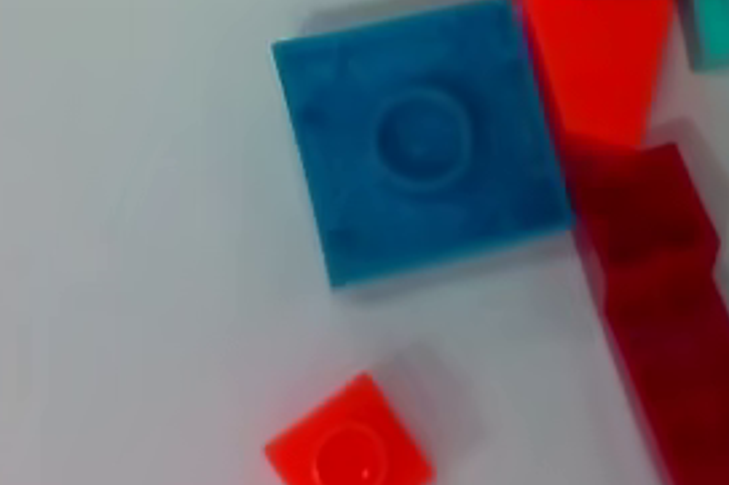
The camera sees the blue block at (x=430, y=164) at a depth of eight inches.
